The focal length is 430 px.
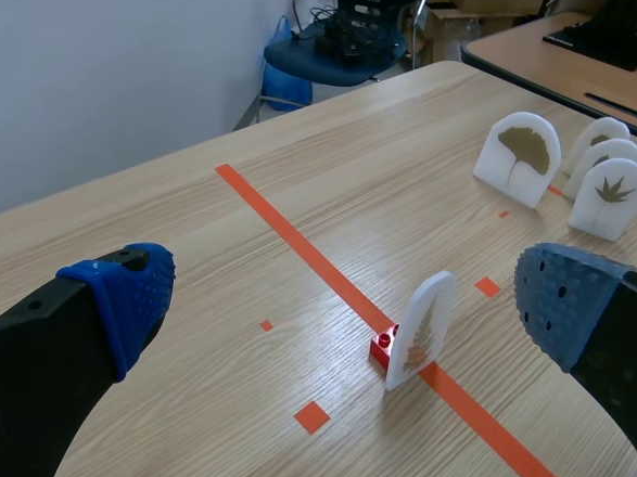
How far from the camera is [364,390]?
0.336 metres

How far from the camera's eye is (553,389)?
0.344m

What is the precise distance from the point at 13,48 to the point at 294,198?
0.616 meters

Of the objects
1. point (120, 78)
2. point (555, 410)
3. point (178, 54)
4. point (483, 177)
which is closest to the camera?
point (555, 410)

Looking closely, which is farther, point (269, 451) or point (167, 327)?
point (167, 327)

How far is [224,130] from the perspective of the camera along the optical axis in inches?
65.04

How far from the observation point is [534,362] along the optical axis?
360mm

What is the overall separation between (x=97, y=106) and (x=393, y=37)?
104.4cm

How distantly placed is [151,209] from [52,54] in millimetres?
560

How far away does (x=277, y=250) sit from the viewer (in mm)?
440

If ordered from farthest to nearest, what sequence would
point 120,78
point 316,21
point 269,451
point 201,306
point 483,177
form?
point 316,21
point 120,78
point 483,177
point 201,306
point 269,451

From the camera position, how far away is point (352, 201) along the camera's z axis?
50.2 cm

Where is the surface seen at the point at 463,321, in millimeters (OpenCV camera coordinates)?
(132, 75, 387)

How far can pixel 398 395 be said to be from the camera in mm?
334

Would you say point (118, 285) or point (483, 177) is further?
point (483, 177)

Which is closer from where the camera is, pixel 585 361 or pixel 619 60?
pixel 585 361

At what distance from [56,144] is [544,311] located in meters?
1.002

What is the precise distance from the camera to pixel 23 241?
1.420ft

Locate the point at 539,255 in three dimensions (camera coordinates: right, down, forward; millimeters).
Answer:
(52, 4, 100)

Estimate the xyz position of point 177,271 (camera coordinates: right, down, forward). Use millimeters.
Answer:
(-138, 32, 414)

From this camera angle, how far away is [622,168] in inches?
16.75

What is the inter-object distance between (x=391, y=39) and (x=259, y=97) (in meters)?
0.599

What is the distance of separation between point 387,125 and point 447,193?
16.4 cm
